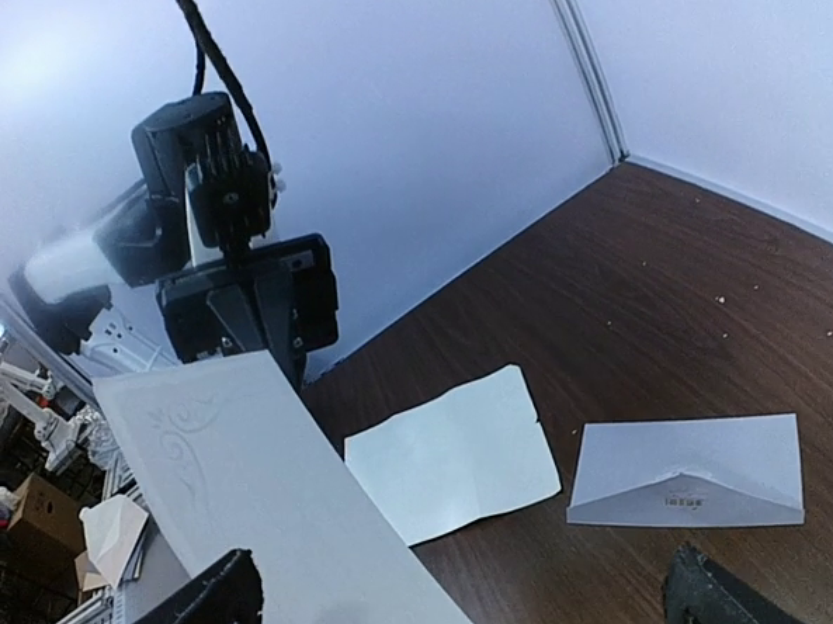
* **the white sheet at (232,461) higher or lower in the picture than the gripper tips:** higher
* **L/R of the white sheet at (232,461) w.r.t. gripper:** left
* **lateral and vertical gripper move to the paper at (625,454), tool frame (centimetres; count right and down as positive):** (+16.3, +19.9)
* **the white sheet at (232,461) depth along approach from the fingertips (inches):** 2.1
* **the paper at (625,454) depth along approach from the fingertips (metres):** 0.290
